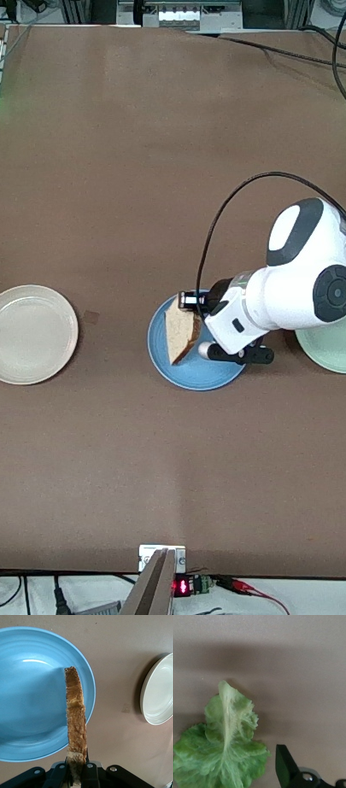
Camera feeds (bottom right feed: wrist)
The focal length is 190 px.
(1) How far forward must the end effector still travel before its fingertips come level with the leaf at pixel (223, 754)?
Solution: 0.059 m
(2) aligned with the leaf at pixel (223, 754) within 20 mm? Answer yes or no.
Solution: no
